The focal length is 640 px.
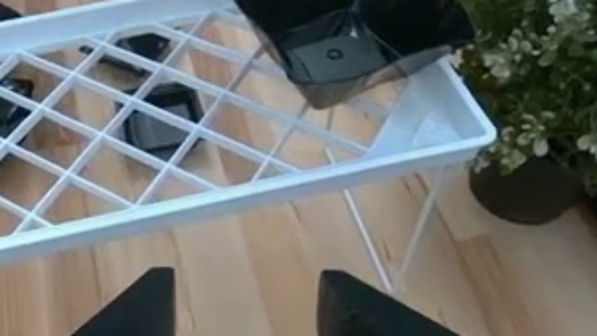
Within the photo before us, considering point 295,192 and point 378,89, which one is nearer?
point 295,192

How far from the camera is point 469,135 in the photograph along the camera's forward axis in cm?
29.0

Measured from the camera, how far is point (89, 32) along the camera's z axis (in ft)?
1.043

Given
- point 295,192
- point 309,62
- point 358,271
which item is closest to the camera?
point 295,192

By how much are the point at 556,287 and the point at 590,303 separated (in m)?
0.020

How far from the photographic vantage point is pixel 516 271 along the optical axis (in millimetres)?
430

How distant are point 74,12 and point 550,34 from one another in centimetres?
22.3

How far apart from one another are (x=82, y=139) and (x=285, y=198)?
24.6cm

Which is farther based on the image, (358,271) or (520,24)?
(358,271)

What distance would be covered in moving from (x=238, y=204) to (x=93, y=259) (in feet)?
0.589

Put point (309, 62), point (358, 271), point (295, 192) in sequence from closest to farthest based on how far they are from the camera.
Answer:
point (295, 192) < point (309, 62) < point (358, 271)

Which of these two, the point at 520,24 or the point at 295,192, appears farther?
the point at 520,24

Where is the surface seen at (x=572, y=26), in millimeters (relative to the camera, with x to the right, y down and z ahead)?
(115, -60, 298)

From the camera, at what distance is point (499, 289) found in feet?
1.383

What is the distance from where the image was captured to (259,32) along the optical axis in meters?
0.306

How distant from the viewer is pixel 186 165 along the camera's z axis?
17.85 inches

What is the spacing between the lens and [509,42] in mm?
327

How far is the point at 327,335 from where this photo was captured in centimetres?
10.1

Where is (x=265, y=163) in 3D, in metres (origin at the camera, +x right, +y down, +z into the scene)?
(-0.015, -0.002, 0.279)

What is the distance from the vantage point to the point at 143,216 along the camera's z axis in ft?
0.833

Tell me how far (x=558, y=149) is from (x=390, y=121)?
0.305 ft

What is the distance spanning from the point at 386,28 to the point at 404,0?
0.051 feet

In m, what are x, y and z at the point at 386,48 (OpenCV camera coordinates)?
(0.039, -0.056, 0.315)
